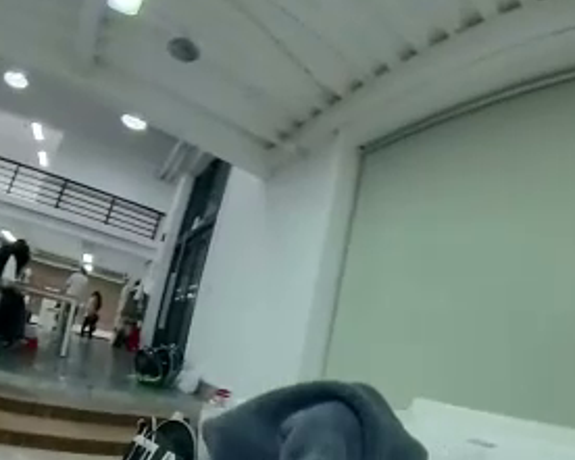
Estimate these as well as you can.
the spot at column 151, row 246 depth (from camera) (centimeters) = 653
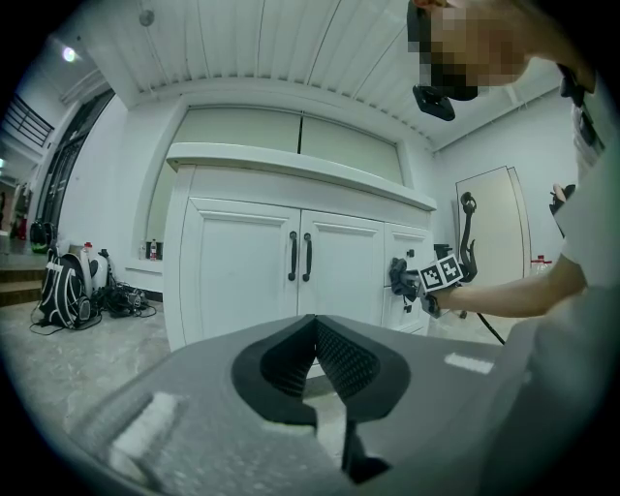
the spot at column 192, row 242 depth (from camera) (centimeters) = 28
